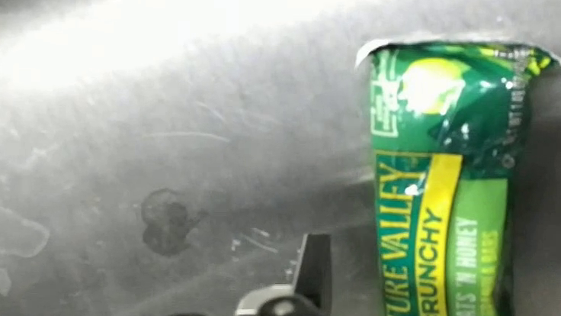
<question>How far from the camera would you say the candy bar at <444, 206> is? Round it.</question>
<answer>The candy bar at <444, 206> sits about 14 cm away.</answer>
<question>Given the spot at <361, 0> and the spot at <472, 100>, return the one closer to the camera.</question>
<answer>The spot at <472, 100>, by the look of it.</answer>
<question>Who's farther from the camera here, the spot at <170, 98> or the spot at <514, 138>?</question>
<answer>The spot at <170, 98> is the farther one.</answer>
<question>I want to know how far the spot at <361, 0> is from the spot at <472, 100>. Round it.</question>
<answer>5 cm or so.</answer>
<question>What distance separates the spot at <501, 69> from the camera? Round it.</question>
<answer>About 13 cm.</answer>
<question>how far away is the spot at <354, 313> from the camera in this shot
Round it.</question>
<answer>I'd say 18 cm.</answer>
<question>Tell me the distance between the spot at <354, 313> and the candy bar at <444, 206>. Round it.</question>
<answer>6 cm or so.</answer>
